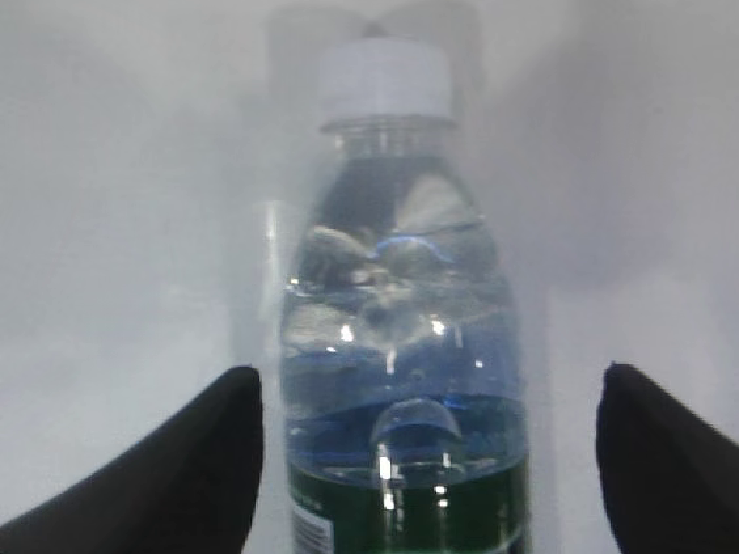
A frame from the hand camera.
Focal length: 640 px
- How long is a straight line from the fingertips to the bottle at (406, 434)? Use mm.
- 21 mm
